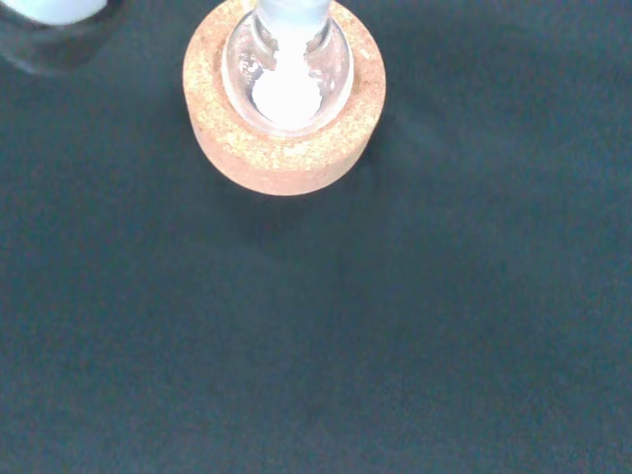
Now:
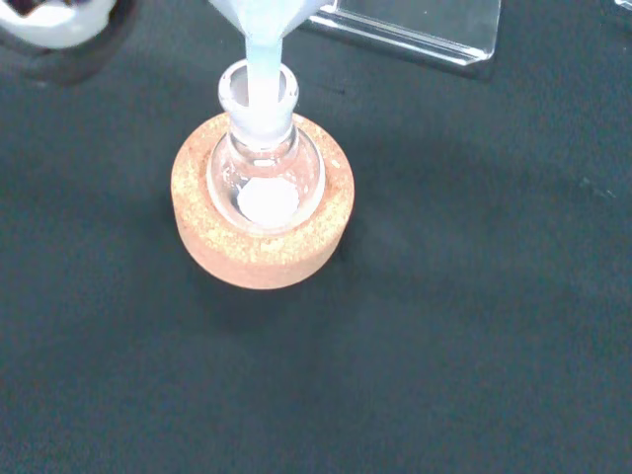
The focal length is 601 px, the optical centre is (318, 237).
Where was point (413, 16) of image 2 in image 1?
out of view
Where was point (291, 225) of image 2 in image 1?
[316, 126]
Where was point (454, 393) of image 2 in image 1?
[487, 302]
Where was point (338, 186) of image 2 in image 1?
[367, 79]
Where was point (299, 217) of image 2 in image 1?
[325, 117]
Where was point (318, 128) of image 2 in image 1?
[345, 11]
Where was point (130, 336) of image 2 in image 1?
[149, 245]
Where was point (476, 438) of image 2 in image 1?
[508, 347]
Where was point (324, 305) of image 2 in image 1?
[351, 212]
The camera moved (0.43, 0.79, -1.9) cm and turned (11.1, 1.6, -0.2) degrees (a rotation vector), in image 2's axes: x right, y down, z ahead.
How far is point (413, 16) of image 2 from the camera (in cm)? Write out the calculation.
In image 1: out of view, so can't triangulate
Depth ≈ 35.2 cm
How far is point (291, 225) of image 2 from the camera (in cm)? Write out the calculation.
In image 1: (316, 126)
Lens distortion: small
Without the rotation = (316, 126) rotated by (-11.1, -1.6, 0.2) degrees = (300, 244)
Disparity in y = 244 − 225 = 19 px
Pixels from centre = 244 − 237 = 7 px
Depth = (focal length × move down − pixels from centre × move ahead) / disparity = (601 × 0.79 − 7 × (-1.9)) / 19 = (474.79 − (-13.3)) / 19 = 488.09 / 19 = 25.7 cm
